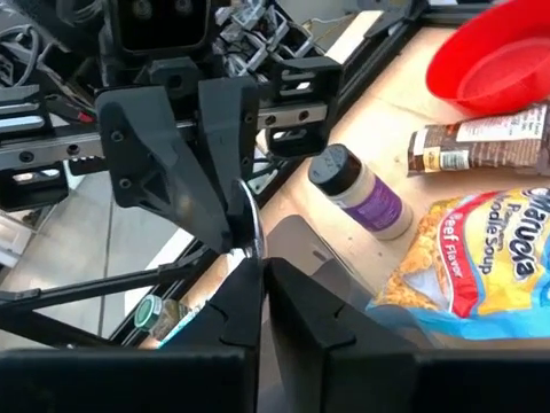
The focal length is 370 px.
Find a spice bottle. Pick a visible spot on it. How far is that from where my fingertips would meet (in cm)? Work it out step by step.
Where the fingertips would meet: at (262, 272), depth: about 10.9 cm
Spice bottle: at (340, 176), depth: about 32.3 cm
Forward = object depth - fingertip depth = 32.3 - 10.9 = 21.4 cm
Right of the fingertips: about 8.9 cm
Down from the fingertips: about -4.7 cm
Distance = sqrt(forward^2 + right^2 + down^2) = sqrt(21.4^2 + 8.9^2 + (-4.7)^2) = 23.6 cm
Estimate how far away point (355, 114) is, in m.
0.53
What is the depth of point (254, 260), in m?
0.10
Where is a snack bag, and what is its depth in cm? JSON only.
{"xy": [480, 281], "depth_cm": 24.6}
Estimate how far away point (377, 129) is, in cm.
47.7
